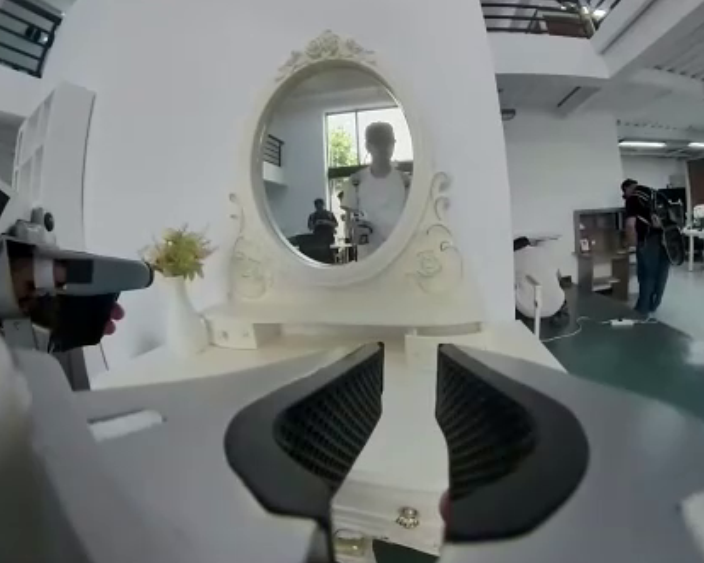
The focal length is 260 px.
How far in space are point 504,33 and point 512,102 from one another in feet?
3.265

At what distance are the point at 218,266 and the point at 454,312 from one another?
0.685 meters

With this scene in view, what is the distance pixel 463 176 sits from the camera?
56.4 centimetres

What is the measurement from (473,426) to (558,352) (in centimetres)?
225.4

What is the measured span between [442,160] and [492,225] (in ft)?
0.702

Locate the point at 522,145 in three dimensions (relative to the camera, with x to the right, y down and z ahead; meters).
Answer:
(2.151, -1.681, 2.482)

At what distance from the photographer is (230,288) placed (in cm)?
79.0

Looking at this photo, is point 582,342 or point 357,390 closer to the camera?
point 357,390

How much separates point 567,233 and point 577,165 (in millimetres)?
958

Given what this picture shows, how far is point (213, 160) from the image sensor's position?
2.350 ft

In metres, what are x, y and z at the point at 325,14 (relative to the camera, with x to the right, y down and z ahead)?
(-0.128, -0.775, 0.525)

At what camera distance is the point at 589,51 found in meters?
1.115

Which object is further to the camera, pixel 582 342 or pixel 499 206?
pixel 582 342

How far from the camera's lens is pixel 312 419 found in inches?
3.16

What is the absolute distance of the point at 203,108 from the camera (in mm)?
695

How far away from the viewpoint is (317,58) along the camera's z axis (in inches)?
21.76

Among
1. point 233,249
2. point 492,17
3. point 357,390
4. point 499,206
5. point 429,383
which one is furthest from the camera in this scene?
point 492,17

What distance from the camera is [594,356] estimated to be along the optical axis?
1.453m

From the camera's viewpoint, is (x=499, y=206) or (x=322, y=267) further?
(x=322, y=267)

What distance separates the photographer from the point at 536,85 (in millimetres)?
1628

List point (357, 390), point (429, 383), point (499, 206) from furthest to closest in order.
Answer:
point (499, 206) > point (429, 383) > point (357, 390)

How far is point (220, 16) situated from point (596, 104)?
409.0cm

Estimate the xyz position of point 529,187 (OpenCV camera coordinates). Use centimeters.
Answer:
(223.6, -111.9, 259.7)
